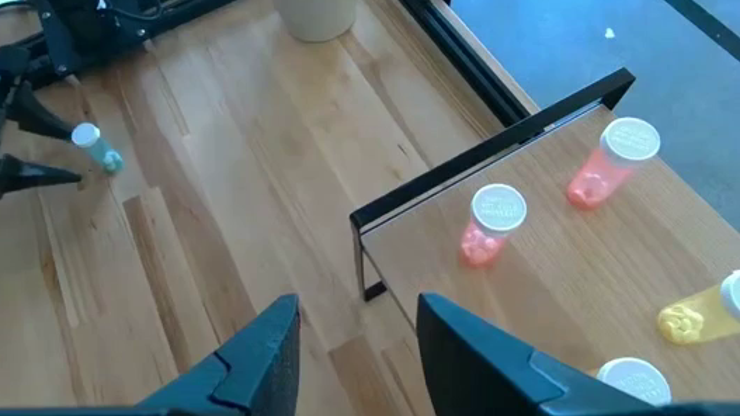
Q: Which thirds line would the white cap at (629, 374) have to cross the centre of the frame to reach: left or right?
A: left
Q: Suppose the picture were reflected as in a mirror. Where would the white-capped yellow bottle at (721, 312) sit relative to the gripper, right or left?
A: left
Q: Which way should a virtual pan shift the view, left or right, so that the pink bottle at (629, 139) drifts toward the edge?
A: left
Q: To push the pink bottle at (629, 139) off the farther of the photo's left and right edges, which side of it do I poke, left or right?
A: right
